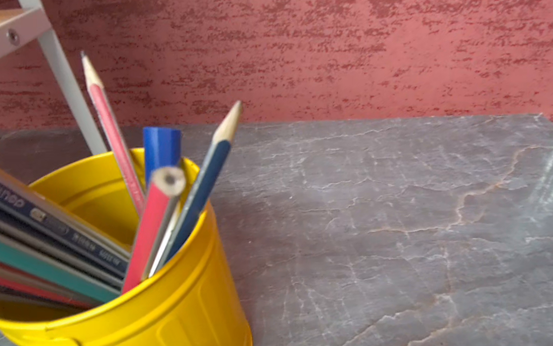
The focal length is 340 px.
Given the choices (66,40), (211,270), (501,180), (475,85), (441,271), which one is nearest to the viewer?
(211,270)

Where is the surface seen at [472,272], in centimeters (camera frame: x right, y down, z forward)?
(14.5, 6.8, 23.2)

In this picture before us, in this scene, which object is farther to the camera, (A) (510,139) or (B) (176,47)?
(B) (176,47)

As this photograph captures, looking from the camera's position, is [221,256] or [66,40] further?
[66,40]

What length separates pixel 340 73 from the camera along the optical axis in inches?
16.73

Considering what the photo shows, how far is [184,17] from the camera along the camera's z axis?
41.7cm

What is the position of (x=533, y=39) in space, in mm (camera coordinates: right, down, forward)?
(288, -138, 377)

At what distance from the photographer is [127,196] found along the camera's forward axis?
19.3 cm

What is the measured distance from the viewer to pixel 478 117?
398 millimetres

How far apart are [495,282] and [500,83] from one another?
276 mm

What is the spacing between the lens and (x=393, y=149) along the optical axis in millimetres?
366

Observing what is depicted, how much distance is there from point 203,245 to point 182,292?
0.02 metres

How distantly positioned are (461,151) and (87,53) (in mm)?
450

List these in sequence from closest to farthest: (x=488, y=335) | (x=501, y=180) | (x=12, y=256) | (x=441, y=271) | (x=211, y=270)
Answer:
(x=12, y=256) < (x=211, y=270) < (x=488, y=335) < (x=441, y=271) < (x=501, y=180)

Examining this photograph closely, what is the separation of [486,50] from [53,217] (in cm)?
43.7

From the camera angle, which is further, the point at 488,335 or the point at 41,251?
the point at 488,335

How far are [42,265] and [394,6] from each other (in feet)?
1.26

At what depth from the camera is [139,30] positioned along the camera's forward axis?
432 millimetres

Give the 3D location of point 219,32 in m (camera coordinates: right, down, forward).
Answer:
(-0.063, -0.147, 0.421)

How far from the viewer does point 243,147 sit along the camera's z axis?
40.0 centimetres

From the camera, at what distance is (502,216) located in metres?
0.27

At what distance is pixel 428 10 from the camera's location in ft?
1.24

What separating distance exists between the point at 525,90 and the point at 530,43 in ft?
0.17
